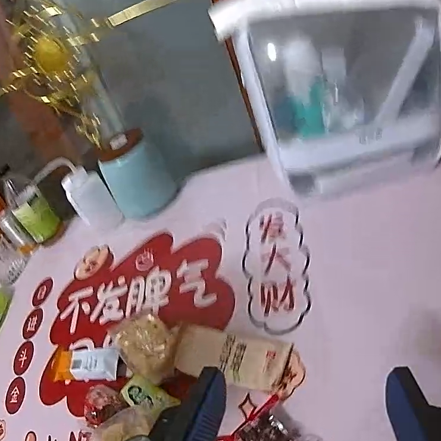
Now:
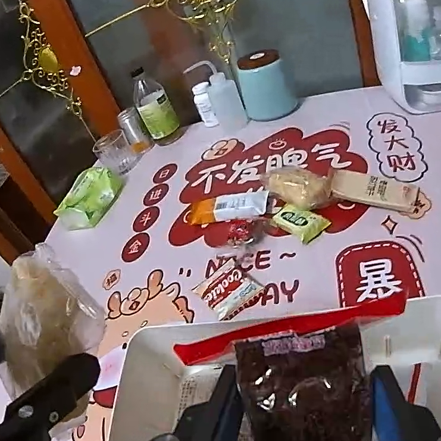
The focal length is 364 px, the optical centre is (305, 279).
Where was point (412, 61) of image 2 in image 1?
[295, 136]
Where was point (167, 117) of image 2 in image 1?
[43, 218]
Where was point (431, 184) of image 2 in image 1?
[310, 335]
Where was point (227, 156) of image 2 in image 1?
[95, 275]
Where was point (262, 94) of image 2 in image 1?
[130, 186]
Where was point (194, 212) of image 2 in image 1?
[57, 366]
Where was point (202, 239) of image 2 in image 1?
[65, 401]
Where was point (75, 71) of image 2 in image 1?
out of view
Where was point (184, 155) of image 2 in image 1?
[60, 266]
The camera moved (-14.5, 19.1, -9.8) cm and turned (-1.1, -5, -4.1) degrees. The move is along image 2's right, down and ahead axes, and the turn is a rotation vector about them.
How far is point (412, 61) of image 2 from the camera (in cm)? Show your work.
In image 1: (295, 136)
Lens distortion: too large to triangulate
Estimated depth ≈ 51.4 cm
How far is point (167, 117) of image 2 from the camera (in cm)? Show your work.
In image 1: (43, 218)
Lens distortion: too large to triangulate
Estimated depth ≈ 69.8 cm
